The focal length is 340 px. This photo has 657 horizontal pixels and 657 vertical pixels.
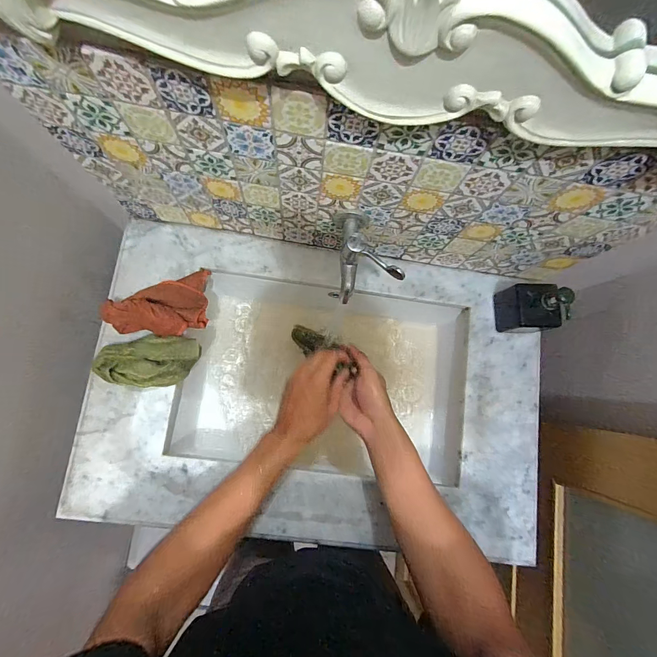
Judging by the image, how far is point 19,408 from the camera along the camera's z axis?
19.48 inches

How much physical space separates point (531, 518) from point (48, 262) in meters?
0.82

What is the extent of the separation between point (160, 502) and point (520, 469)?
0.55 m

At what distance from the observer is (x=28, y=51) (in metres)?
0.27

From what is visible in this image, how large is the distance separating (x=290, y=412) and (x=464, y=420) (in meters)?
0.29

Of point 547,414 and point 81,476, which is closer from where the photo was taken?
point 81,476

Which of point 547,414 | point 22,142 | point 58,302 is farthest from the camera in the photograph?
point 547,414

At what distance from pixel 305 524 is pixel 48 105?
57.6 centimetres

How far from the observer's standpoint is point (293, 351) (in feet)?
2.22

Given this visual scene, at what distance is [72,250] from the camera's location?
0.54m

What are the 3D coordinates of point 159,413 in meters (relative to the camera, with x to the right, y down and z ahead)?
(-0.252, 0.127, 0.513)

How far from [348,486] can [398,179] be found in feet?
1.42

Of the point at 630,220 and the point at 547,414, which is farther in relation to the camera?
the point at 547,414

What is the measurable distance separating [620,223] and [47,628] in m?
0.93

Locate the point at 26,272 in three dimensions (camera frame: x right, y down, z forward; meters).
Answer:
(-0.415, -0.077, 0.473)

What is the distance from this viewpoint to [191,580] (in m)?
0.35

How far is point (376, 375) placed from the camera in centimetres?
48.5

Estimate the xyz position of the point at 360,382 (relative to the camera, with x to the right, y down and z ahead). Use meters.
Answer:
(0.046, 0.076, 0.487)

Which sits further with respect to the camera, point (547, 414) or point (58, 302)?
point (547, 414)

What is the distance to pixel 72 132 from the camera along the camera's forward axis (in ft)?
1.21

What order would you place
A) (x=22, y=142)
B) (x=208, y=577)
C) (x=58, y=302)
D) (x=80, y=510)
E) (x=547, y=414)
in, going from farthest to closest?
(x=547, y=414) > (x=58, y=302) > (x=80, y=510) > (x=22, y=142) > (x=208, y=577)

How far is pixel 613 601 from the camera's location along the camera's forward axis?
1.635 ft

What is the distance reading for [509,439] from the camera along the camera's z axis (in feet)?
1.79
